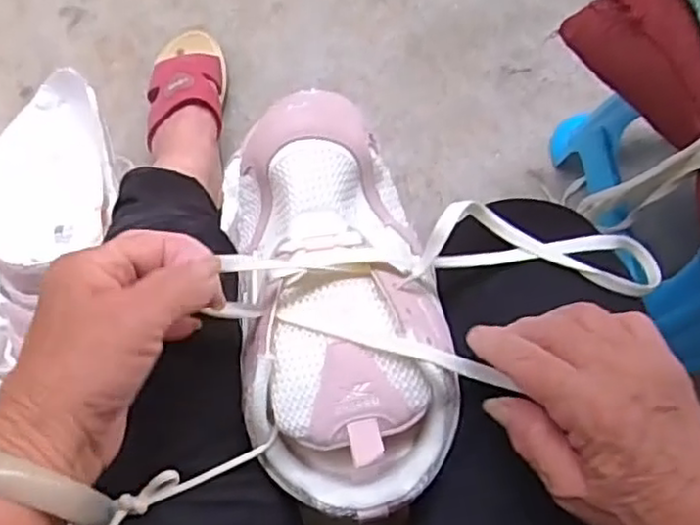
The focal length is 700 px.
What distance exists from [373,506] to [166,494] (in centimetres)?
10.3

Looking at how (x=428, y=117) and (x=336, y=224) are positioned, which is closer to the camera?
(x=336, y=224)

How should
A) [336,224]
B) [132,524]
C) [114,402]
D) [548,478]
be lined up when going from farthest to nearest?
[336,224]
[132,524]
[548,478]
[114,402]

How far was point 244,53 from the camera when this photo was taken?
84.2 centimetres

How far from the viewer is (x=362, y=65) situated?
839 mm

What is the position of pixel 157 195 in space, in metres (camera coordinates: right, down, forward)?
(-0.149, -0.052, 0.543)

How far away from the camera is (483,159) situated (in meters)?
0.820

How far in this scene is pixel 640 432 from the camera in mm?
282

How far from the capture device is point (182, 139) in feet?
2.340

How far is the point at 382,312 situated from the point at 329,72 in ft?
1.693

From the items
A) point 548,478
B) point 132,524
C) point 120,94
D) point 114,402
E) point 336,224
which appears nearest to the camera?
point 114,402

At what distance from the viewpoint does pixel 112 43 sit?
0.834m

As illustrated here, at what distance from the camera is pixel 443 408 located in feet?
1.198

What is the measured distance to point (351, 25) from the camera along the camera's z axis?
33.75 inches

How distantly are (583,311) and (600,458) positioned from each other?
7.4cm

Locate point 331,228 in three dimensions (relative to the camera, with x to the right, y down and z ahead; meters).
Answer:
(-0.010, -0.018, 0.375)

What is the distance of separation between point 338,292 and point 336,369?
0.044 meters

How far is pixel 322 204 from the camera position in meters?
0.376

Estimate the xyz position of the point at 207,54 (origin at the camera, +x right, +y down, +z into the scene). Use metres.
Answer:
(-0.165, -0.240, 0.811)

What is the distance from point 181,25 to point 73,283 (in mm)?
649

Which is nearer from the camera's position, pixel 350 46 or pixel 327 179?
pixel 327 179

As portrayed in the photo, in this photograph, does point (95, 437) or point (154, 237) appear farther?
point (154, 237)

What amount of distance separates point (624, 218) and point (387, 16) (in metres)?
0.389
